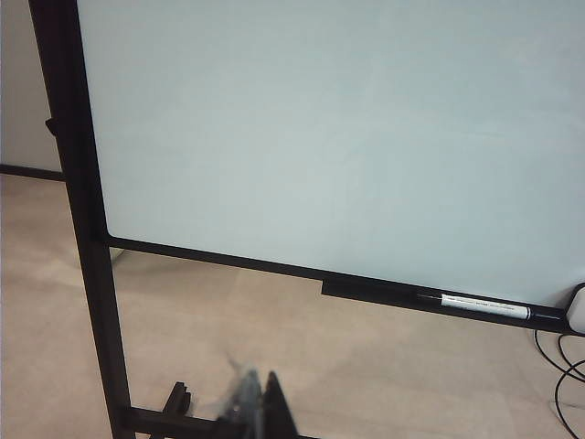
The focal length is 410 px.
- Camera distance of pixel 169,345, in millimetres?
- 1321 millimetres
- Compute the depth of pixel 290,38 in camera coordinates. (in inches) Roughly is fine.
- 17 inches
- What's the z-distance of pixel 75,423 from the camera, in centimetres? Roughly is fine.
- 106 centimetres
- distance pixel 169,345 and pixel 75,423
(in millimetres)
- 327 millimetres
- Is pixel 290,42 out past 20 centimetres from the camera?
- yes
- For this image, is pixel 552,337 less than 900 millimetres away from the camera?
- no
